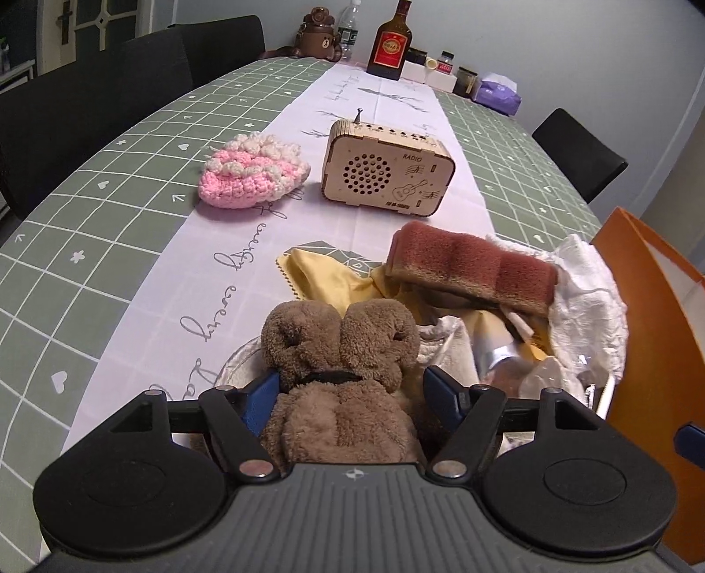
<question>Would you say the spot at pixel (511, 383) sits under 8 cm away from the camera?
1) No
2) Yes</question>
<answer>1</answer>
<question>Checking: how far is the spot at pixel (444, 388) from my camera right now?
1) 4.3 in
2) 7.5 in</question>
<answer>1</answer>
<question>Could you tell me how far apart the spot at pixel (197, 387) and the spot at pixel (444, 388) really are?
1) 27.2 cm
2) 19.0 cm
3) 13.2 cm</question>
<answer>3</answer>
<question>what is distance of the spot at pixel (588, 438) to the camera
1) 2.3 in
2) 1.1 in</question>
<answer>1</answer>
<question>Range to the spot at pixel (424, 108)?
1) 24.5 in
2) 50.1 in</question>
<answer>1</answer>
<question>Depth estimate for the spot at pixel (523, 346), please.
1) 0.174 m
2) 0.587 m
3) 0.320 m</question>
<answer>1</answer>
